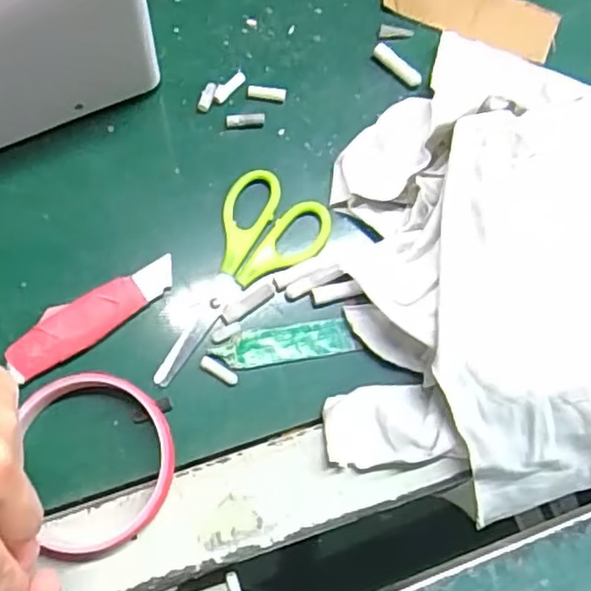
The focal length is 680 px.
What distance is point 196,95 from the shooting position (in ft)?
1.304

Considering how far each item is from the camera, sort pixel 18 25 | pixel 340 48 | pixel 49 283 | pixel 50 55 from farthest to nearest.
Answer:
pixel 340 48 > pixel 49 283 > pixel 50 55 > pixel 18 25

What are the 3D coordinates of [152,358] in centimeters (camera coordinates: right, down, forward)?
(-7.6, 3.3, 35.4)

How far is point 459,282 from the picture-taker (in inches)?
13.38

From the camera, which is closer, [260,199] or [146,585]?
[146,585]

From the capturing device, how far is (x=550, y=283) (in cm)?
33.2

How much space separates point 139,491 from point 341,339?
131mm

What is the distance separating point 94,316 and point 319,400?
12.6 cm

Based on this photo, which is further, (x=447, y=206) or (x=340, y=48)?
(x=340, y=48)

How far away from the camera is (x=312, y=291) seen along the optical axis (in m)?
0.372

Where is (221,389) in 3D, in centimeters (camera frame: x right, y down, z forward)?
(-3.9, 4.9, 35.6)

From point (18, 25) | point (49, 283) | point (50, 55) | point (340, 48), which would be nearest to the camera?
point (18, 25)

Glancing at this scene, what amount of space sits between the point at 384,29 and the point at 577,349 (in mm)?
224

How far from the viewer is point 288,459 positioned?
345 mm

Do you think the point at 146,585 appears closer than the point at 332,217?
Yes

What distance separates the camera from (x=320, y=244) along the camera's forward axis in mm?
378

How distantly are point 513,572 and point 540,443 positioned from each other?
2.93 inches

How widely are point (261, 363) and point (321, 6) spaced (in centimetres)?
22.8

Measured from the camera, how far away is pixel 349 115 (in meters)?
0.407

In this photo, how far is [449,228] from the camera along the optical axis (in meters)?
0.338

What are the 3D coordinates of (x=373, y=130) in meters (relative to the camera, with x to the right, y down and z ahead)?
(0.044, -0.093, 0.383)

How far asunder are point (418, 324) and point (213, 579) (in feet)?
0.548

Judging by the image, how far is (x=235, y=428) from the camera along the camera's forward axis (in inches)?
13.92
